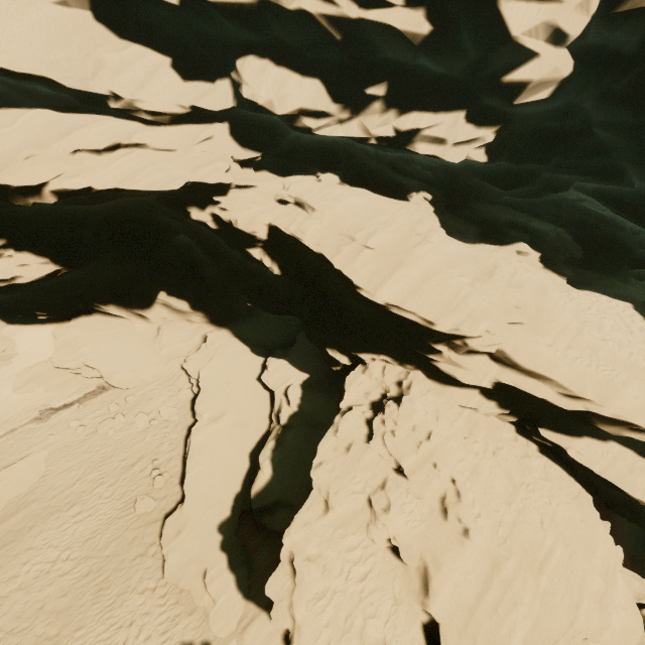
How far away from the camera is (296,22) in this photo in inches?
362

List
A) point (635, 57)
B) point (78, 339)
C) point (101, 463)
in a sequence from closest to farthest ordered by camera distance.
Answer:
1. point (635, 57)
2. point (101, 463)
3. point (78, 339)

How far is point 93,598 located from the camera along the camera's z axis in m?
10.7

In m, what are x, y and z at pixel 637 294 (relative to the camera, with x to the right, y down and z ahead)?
(13.81, -1.22, 14.14)

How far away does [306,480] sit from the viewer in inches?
492

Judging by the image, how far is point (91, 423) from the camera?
668 inches

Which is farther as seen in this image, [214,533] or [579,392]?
[214,533]

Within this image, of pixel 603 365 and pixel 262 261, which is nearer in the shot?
pixel 603 365

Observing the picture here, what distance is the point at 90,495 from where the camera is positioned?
1376 cm

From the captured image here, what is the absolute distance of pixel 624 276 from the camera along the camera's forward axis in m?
15.3

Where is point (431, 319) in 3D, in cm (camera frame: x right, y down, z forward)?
(342, -8, 1008)

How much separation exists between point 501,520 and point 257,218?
39.8 ft

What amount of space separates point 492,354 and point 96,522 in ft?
53.7

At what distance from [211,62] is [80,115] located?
15.3ft

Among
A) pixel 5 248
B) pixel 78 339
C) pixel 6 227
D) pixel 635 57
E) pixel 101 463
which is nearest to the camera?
pixel 635 57

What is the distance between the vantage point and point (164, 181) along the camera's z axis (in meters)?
10.1

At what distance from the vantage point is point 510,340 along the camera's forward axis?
10398 mm

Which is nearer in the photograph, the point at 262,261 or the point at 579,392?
the point at 579,392

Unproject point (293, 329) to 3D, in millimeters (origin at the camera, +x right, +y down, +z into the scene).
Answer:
(-1945, 444, 21844)

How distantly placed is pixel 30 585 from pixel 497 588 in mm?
14897

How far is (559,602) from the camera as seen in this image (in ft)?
27.4

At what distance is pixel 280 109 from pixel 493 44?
20.5 feet

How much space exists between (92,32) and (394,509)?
16.7m
